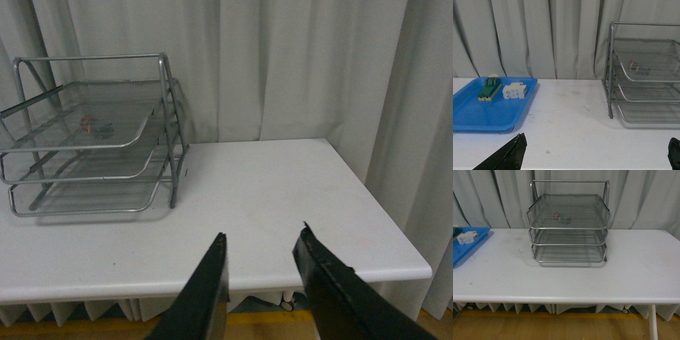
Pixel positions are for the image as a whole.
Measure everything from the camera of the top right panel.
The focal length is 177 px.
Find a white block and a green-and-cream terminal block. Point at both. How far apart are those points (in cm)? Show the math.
White block: pixel (515, 90), depth ≈ 60.1 cm
Green-and-cream terminal block: pixel (489, 88), depth ≈ 63.0 cm
Offset across the image ≈ 10.2 cm
Depth offset = 63.0 - 60.1 = 2.9 cm
Total distance = √(offset across the image² + depth offset²) = √(10.2² + 2.9²) = 10.6 cm
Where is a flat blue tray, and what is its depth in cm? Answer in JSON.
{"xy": [468, 111], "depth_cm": 55.7}
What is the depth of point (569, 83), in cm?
74.6
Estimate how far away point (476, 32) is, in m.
0.643
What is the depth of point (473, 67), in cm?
72.7
